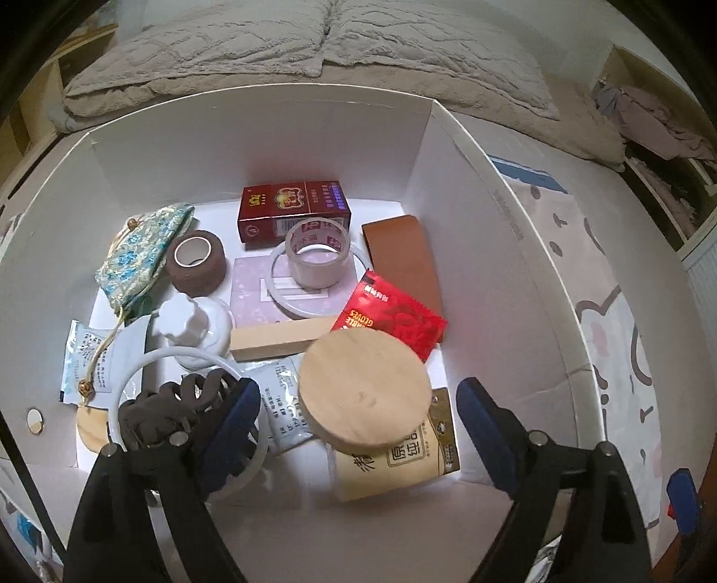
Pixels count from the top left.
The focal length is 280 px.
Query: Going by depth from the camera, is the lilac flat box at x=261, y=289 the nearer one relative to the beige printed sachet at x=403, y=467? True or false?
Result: False.
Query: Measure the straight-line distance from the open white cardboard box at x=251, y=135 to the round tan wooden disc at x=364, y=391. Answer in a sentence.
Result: The distance from the open white cardboard box at x=251, y=135 to the round tan wooden disc at x=364, y=391 is 20.1 centimetres.
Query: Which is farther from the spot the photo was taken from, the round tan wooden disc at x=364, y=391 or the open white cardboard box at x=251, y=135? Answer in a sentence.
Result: Out of the round tan wooden disc at x=364, y=391 and the open white cardboard box at x=251, y=135, the one further from the camera is the open white cardboard box.
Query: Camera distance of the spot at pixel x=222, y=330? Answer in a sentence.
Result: The depth of the spot at pixel x=222, y=330 is 15.9 centimetres.
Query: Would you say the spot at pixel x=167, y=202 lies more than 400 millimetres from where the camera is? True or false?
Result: False.
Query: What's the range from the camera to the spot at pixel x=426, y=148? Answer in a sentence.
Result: In this image, the depth of the spot at pixel x=426, y=148 is roughly 19.0 centimetres.
